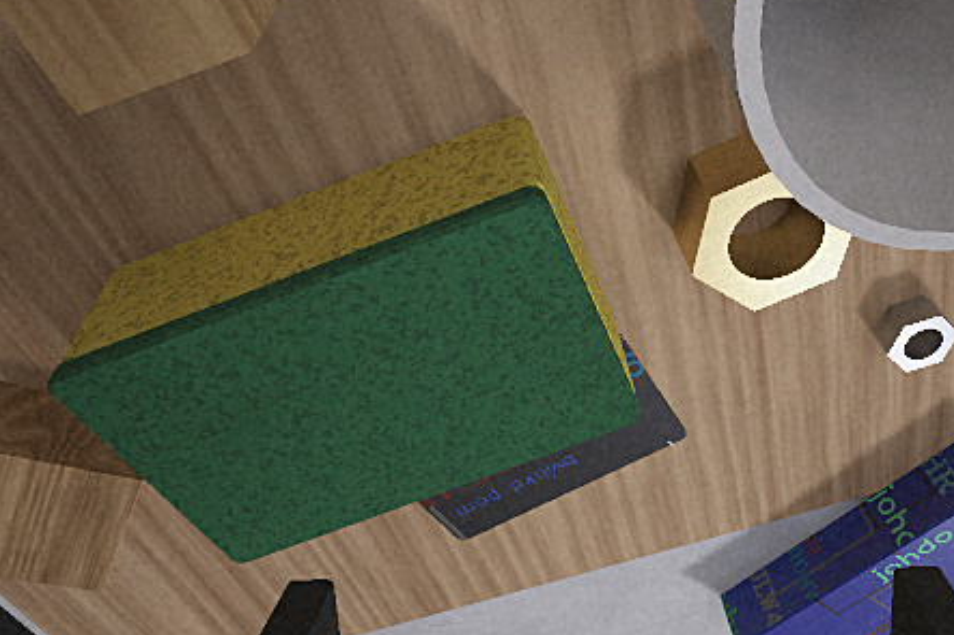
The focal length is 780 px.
TCP approach offset of the box seen at <858, 554> (cm): 14
the nut seen at <909, 321> lateral offset from the gripper axis (cm; count right as positive): 9
L/R of the nut seen at <761, 252> w.r.t. gripper: right
